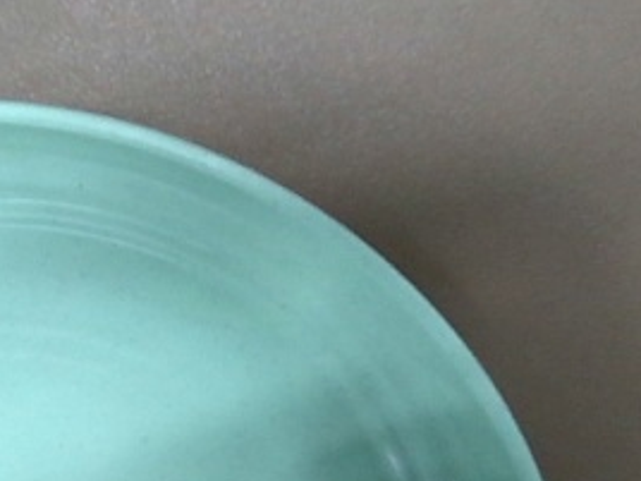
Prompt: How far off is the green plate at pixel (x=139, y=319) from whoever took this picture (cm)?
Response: roughly 16.0 centimetres

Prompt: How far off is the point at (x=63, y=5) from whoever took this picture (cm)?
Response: roughly 15.8 centimetres

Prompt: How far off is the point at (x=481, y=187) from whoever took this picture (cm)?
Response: roughly 17.0 centimetres

